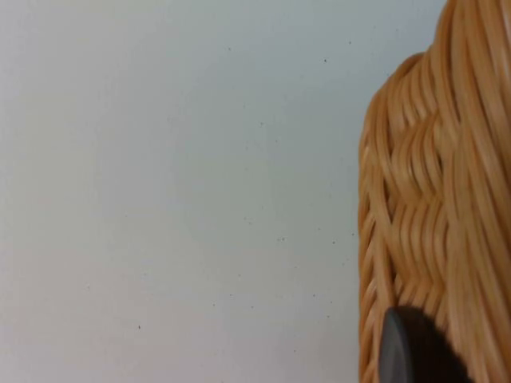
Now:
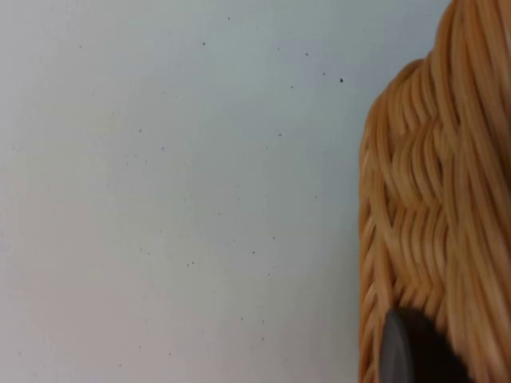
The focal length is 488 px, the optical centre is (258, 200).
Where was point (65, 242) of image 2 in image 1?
[194, 201]
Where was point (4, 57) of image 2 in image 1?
[175, 49]
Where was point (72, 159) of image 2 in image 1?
[210, 137]
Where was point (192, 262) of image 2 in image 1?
[286, 240]
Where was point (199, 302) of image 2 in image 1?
[285, 273]
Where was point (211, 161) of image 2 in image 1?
[316, 160]
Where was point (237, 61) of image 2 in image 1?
[353, 80]
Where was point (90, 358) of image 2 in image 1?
[196, 295]
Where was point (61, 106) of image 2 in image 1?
[209, 94]
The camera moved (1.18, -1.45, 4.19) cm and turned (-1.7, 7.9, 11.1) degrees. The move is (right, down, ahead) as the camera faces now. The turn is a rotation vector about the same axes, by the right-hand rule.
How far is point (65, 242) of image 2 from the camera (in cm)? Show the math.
Same point in image 1: (194, 201)
Lens distortion: small
With the camera's turn undone = (194, 201) rotated by (1.7, -7.9, -11.1) degrees = (124, 206)
Parallax in x = 124 - 65 = 59 px
Pixels from centre = 124 - 258 = -134 px
Depth = (focal length × move right - pixels from centre × move ahead) / parallax = (488 × 1.18 - (-134) × 4.19) / 59 = (575.84 - (-561.46)) / 59 = 1137.3 / 59 = 19.3 cm
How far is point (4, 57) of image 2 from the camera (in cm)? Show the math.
Same point in image 1: (175, 49)
Lens distortion: small
With the camera's turn undone = (175, 49) rotated by (1.7, -7.9, -11.1) degrees = (72, 53)
Parallax in x = 72 - 4 = 68 px
Pixels from centre = 72 - 258 = -186 px
Depth = (focal length × move right - pixels from centre × move ahead) / parallax = (488 × 1.18 - (-186) × 4.19) / 68 = (575.84 - (-779.34)) / 68 = 1355.18 / 68 = 19.9 cm
